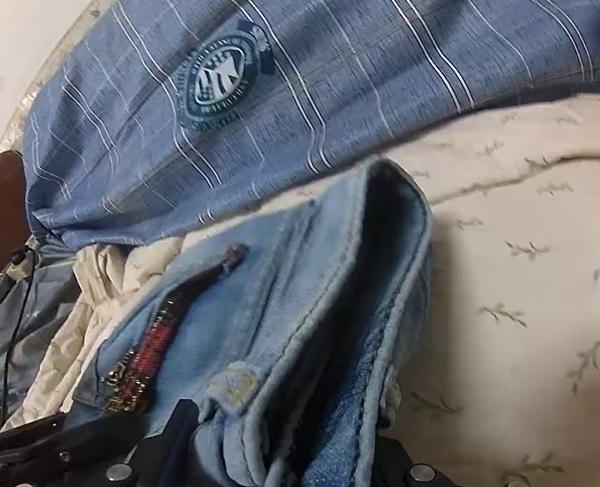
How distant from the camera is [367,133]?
31.3cm

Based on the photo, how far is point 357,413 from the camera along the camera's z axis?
0.083 meters

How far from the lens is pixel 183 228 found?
1.415 feet

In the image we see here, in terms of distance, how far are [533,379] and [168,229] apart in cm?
44.2

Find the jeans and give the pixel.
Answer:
(316, 347)

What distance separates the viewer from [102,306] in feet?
1.434

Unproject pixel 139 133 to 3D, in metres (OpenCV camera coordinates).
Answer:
(-0.236, -0.180, 0.466)

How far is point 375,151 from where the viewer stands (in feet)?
1.093

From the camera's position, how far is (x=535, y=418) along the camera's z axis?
10.1 centimetres

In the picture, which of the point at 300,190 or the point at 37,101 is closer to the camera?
the point at 300,190

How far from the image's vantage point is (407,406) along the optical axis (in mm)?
138

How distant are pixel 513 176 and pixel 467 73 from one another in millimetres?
122

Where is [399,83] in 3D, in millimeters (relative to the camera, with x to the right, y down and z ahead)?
(106, -173, 323)

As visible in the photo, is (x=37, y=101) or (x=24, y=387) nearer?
(x=24, y=387)

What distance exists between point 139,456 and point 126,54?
1.787 feet

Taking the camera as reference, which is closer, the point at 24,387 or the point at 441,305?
the point at 441,305

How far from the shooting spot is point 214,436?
7.9 cm

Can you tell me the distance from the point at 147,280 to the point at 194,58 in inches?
12.40
